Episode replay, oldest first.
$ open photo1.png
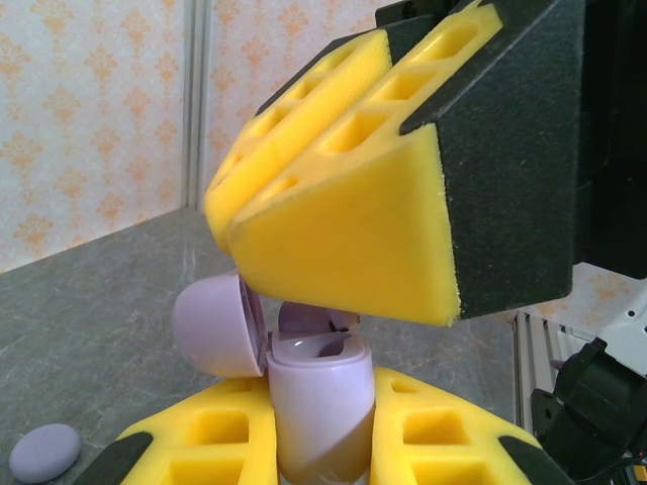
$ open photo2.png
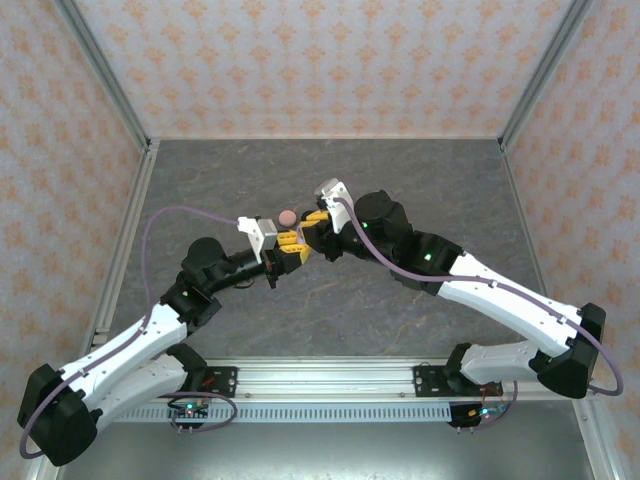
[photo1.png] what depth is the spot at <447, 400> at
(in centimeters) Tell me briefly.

7.2 centimetres or so.

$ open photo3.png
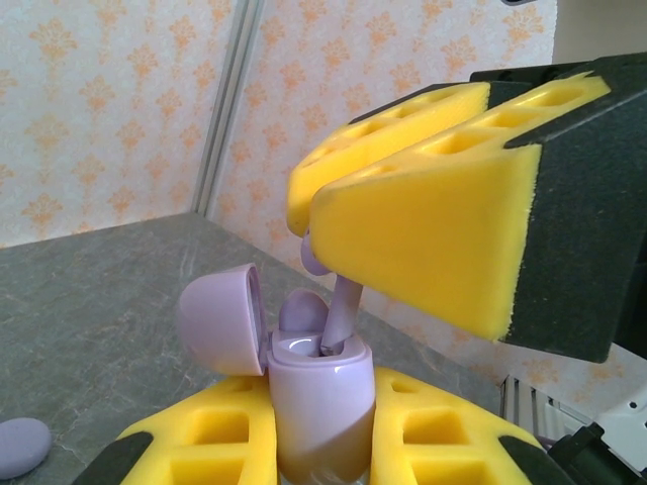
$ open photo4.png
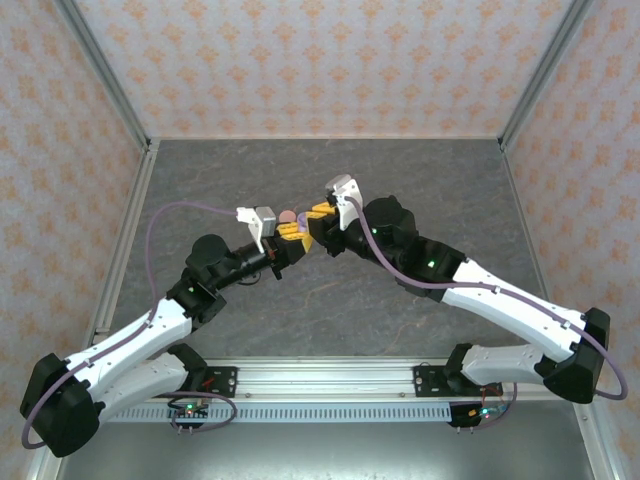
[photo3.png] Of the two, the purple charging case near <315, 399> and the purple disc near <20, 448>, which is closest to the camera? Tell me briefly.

The closer one is the purple charging case.

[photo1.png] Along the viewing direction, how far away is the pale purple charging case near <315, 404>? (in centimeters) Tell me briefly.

It's roughly 6.6 centimetres from the lens.

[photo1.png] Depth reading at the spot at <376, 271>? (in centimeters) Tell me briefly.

I'd estimate 6.4 centimetres.

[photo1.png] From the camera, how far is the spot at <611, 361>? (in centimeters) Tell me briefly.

Roughly 36.2 centimetres from the viewpoint.

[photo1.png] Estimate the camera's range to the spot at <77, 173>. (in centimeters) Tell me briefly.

Close to 65.8 centimetres.

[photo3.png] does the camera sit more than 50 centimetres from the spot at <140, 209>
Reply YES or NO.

YES.

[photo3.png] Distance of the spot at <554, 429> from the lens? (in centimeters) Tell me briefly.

It's roughly 60.3 centimetres from the lens.

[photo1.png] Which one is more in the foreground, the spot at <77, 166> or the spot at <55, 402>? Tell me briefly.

The spot at <55, 402> is in front.

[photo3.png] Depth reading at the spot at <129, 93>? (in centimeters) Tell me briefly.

Looks like 65.4 centimetres.

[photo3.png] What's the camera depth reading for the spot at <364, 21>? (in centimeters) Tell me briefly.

69.4 centimetres from the camera.

